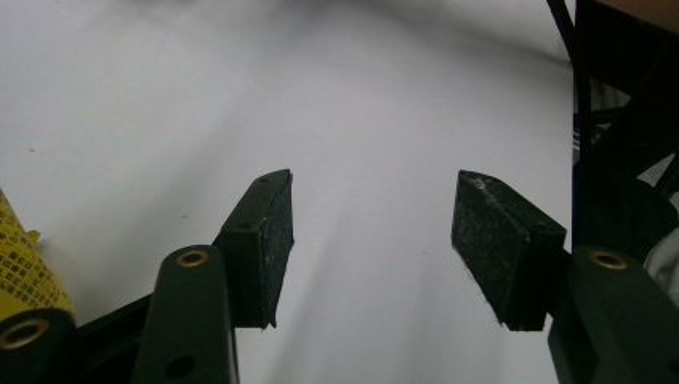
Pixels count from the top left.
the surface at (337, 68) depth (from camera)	25.7 centimeters
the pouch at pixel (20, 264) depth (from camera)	9.0 centimeters
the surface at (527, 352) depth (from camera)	18.7 centimeters
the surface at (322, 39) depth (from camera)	26.8 centimeters
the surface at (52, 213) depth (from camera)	16.7 centimeters
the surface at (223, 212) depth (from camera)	18.7 centimeters
